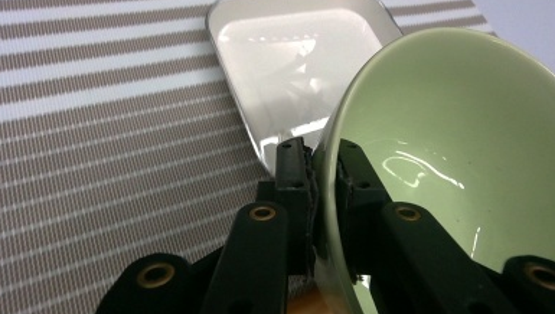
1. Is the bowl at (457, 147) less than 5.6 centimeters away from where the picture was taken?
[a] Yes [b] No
[b]
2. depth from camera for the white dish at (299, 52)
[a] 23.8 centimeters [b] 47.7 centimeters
[a]
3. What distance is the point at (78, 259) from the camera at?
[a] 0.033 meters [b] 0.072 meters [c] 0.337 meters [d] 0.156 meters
[d]
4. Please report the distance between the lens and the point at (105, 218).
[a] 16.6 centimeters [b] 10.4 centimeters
[a]
